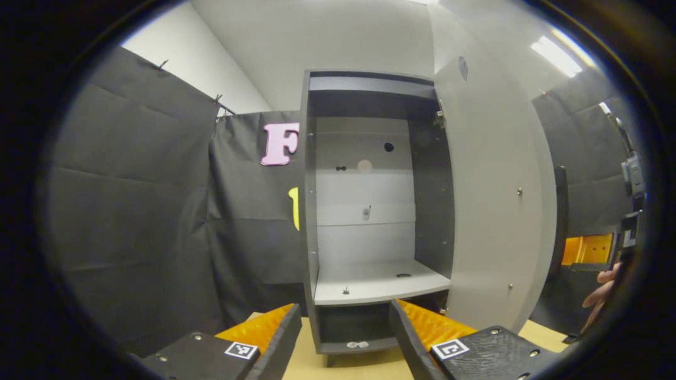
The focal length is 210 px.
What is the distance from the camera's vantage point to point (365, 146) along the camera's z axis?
746 mm

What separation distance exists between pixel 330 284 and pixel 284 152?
0.96 m

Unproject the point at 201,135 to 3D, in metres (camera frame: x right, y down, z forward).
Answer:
(-0.868, -0.408, 1.027)

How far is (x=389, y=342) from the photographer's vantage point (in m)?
0.40

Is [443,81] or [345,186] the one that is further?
[345,186]

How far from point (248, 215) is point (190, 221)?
35.6 centimetres

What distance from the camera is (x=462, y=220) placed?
16.46 inches

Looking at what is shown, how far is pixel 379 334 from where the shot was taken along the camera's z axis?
1.496 ft

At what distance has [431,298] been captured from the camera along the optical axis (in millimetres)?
497

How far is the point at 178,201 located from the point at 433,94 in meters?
1.23

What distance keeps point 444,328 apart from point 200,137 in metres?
1.40

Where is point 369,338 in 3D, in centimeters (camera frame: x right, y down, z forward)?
(8.8, 50.1, 43.7)

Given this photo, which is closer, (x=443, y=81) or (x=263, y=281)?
(x=443, y=81)

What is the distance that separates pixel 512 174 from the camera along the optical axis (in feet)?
0.84

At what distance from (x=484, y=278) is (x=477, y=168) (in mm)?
274

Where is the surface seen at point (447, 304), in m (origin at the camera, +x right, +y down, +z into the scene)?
(0.302, 0.358, 0.412)

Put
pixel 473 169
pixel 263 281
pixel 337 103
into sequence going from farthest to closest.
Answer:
pixel 263 281 → pixel 337 103 → pixel 473 169

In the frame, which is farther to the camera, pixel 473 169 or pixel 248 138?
pixel 248 138

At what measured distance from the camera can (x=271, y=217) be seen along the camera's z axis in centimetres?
107.3

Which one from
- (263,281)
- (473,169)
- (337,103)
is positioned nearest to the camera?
(473,169)

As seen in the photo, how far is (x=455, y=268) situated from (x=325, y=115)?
716mm

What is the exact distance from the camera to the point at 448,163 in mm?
488

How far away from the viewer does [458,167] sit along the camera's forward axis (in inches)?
17.13
